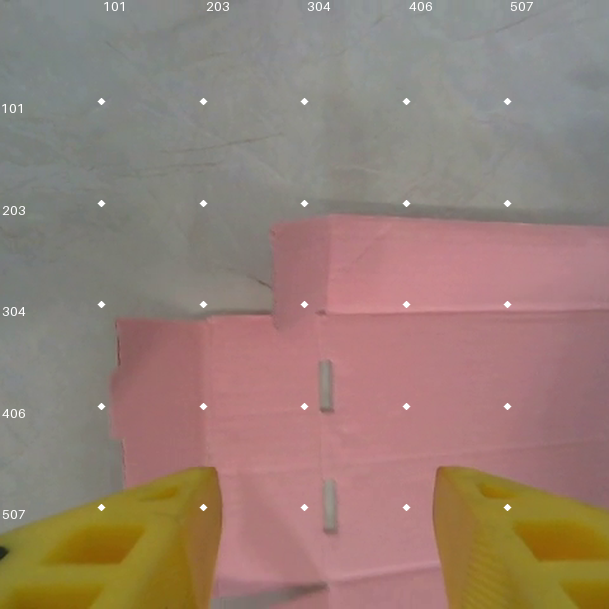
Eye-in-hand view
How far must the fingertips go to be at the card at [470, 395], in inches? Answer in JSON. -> {"estimate_in": 5.2}
